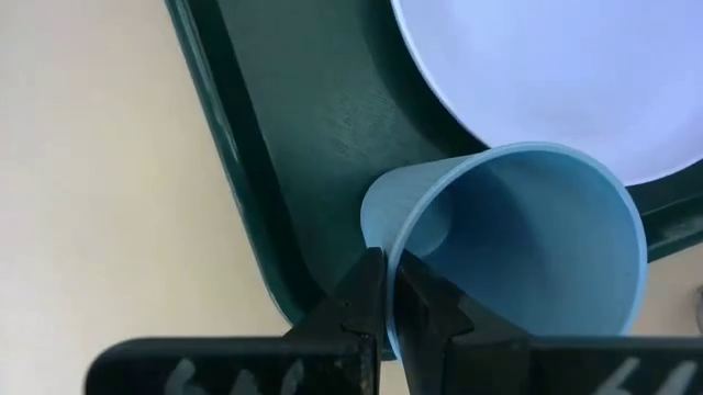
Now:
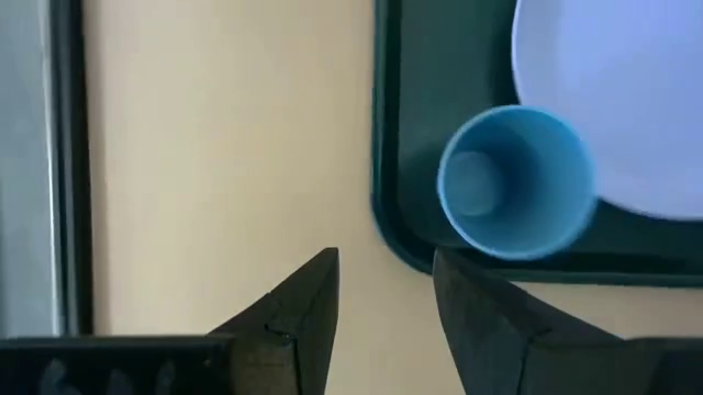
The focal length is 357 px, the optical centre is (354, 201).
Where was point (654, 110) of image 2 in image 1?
[576, 45]
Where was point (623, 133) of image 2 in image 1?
[554, 84]
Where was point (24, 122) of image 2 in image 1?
out of view
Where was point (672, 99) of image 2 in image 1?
[591, 25]
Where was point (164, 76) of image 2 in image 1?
out of view
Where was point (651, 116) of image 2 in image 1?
[576, 54]
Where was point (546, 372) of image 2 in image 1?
on the gripper
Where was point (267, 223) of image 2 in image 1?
hidden
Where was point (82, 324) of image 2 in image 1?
out of view
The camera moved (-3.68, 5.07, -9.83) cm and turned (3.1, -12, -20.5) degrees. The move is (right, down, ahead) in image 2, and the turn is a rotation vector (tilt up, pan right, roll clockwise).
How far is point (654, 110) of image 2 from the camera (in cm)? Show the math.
Same point in image 1: (576, 45)
Lens distortion: small
With the camera's turn undone = (576, 45) rotated by (-3.1, 12, 20.5) degrees = (739, 156)
Shift in x = 739 - 654 = 85 px
Pixels from centre = 739 - 354 = 385 px
Depth = (focal length · move right - pixels from centre · move ahead) / shift = (357 · (-3.68) - 385 · (-9.83)) / 85 = (-1313.76 - (-3784.55)) / 85 = 2470.79 / 85 = 29.1 cm
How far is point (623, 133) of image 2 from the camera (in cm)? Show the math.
Same point in image 1: (554, 84)
Lens distortion: small
With the camera's turn undone = (554, 84) rotated by (-3.1, 12, 20.5) degrees = (694, 190)
Shift in x = 694 - 623 = 71 px
Pixels from centre = 694 - 354 = 340 px
Depth = (focal length · move right - pixels from centre · move ahead) / shift = (357 · (-3.68) - 340 · (-9.83)) / 71 = (-1313.76 - (-3342.2)) / 71 = 2028.44 / 71 = 28.6 cm
